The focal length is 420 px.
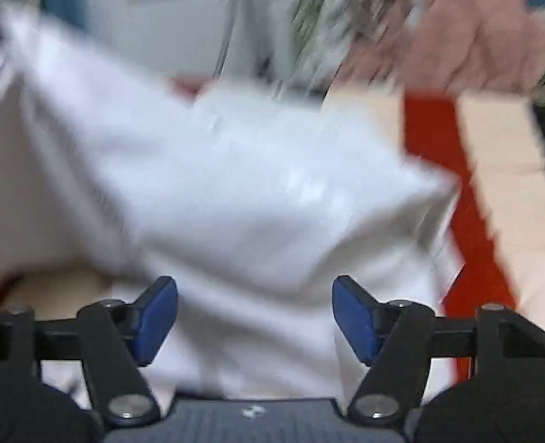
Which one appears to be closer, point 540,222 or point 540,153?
point 540,222

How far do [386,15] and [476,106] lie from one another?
67.0cm

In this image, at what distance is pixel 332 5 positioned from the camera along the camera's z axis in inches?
45.47

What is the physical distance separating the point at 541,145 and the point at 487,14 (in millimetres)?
683

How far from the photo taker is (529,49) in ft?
3.111

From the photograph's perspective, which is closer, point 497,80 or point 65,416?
point 65,416

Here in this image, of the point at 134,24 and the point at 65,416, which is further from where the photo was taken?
the point at 134,24

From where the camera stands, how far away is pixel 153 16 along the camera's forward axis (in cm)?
175.5

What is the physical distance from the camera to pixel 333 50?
1.196 m

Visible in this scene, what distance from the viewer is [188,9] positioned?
1.700 meters

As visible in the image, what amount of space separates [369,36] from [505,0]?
434 millimetres

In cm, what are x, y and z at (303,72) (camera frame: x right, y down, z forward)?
(10.3, -47.4, 127.9)

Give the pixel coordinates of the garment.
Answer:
(225, 184)

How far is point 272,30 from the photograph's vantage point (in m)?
1.544

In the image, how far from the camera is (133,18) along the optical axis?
1777 mm

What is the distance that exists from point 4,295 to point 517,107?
686 mm

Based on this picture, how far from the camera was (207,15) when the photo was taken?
169.0cm

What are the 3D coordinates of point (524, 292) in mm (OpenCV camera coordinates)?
(198, 60, 285)
